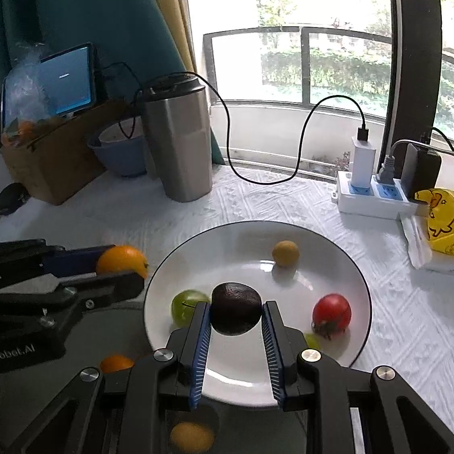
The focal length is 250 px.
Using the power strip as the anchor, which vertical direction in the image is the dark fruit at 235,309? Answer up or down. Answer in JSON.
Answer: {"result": "down"}
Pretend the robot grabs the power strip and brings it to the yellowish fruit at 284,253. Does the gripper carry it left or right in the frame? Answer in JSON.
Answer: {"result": "left"}
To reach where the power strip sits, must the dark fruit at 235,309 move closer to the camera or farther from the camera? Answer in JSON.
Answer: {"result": "farther"}
